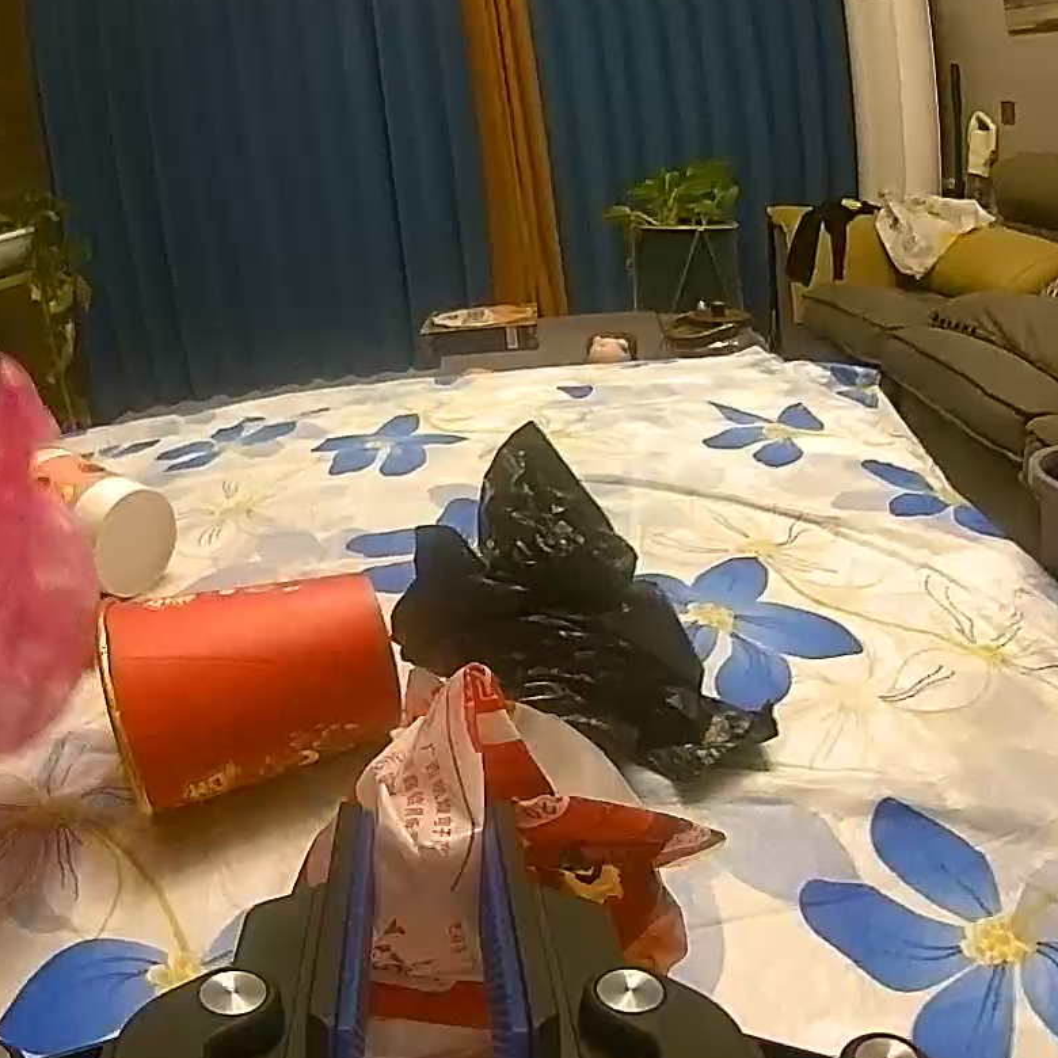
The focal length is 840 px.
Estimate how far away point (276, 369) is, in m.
3.244
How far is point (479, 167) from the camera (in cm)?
281.1
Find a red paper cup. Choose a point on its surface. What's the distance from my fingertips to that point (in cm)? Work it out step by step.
Where the fingertips would meet: at (429, 863), depth ~ 12.9 cm
Red paper cup: at (228, 689), depth ~ 22.5 cm
Ahead = object depth - fingertip depth = 22.5 - 12.9 = 9.6 cm
Right of the fingertips ~ -5.4 cm
Down from the fingertips ~ -2.1 cm
Total distance = sqrt(ahead**2 + right**2 + down**2) = sqrt(9.6**2 + (-5.4)**2 + (-2.1)**2) = 11.2 cm
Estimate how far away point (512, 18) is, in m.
2.493
